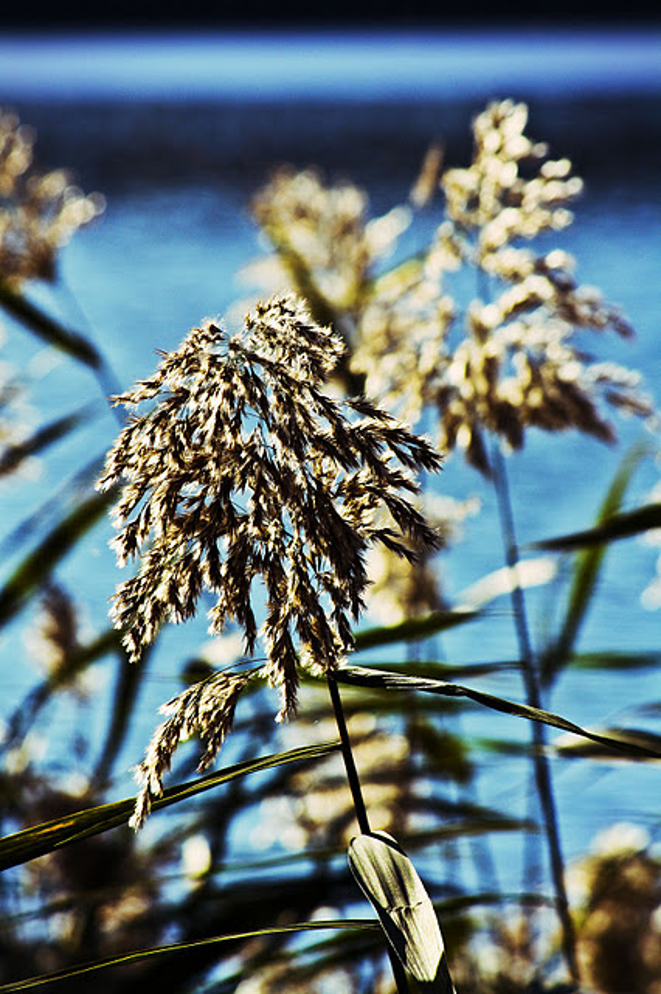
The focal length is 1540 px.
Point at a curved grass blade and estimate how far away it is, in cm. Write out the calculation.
Pixel: (587, 575)
Edges: (546, 684), (633, 448)
Span in pixels = √((633 − 546)² + (684 − 448)²) = 252 px
Physical span ≈ 17.0 cm
Distance = focal length × physical span / span in pixels = 1540 × 17.0 / 252 = 103.9 cm
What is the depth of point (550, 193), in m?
1.009
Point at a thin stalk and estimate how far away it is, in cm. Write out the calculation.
Pixel: (537, 702)
Edges: (495, 441), (574, 977)
Span in pixels = √((574 − 495)² + (977 − 441)²) = 542 px
Physical span ≈ 32.8 cm
Distance = focal length × physical span / span in pixels = 1540 × 32.8 / 542 = 93.2 cm
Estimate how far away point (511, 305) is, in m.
0.999
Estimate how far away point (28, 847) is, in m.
0.652
